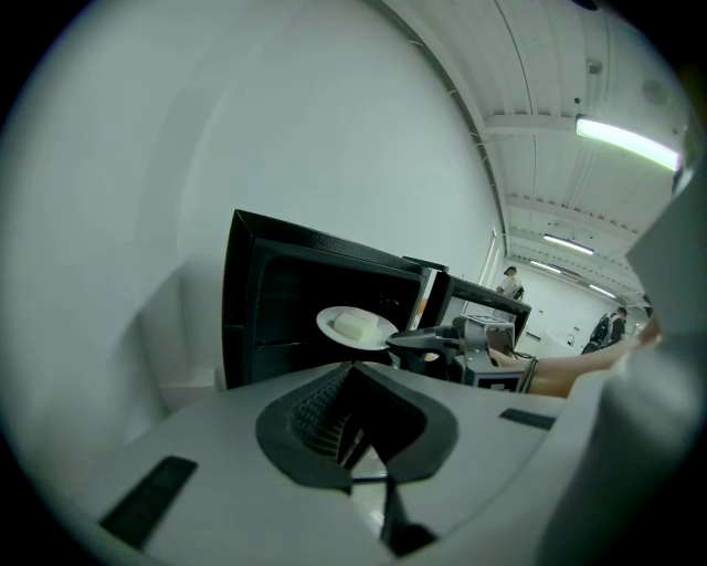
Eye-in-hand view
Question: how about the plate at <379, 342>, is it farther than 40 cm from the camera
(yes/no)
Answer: no

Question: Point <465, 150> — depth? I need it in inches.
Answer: 47.1 in, roughly.

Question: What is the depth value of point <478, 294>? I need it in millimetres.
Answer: 332 mm from the camera.

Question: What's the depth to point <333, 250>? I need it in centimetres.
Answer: I'd estimate 18.4 cm.

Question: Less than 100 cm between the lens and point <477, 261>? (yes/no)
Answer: no

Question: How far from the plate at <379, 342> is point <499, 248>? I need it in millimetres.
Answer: roughly 4843 mm

